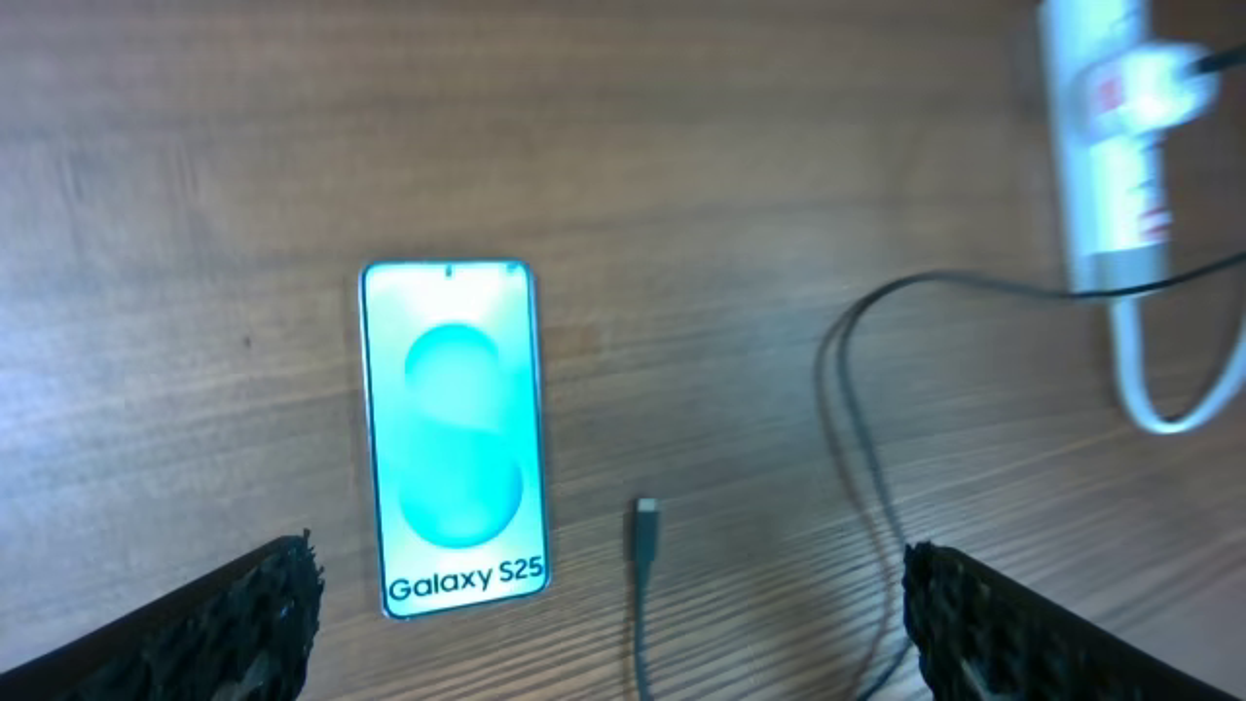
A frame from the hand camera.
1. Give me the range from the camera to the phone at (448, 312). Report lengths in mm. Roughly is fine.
Roughly 264 mm.
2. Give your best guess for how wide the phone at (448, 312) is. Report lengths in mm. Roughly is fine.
Roughly 69 mm.
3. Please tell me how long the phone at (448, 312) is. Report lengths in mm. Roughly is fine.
Roughly 145 mm.
